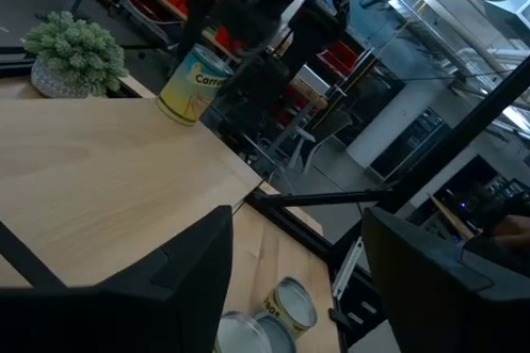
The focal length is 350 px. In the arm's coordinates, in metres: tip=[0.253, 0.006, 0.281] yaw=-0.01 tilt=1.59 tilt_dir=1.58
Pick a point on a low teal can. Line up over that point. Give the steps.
Low teal can: at (202, 74)
Spot straight below the gripper: below the image
Gap right in the image ≈ -0.093 m
Gap up in the image ≈ 0.375 m
Image right, in the arm's axes = (cos(yaw), sin(yaw)) = (cos(-0.01), sin(-0.01)) = (1.000, -0.010)
Image up, in the arm's axes = (-sin(yaw), cos(yaw)) = (0.010, 1.000)
Move = gap right * image right + gap up * image up = -0.093 * (1.000, -0.010) + 0.375 * (0.010, 1.000) = (-0.089, 0.376) m
New position = tip + move = (0.253, 0.006) + (-0.089, 0.376) = (0.164, 0.382) m
Distance to move = sqrt((-0.089)^2 + 0.376^2) = 0.386 m
Lined up before the move (within 0.02 m)? 0.386 >= 0.02, so no
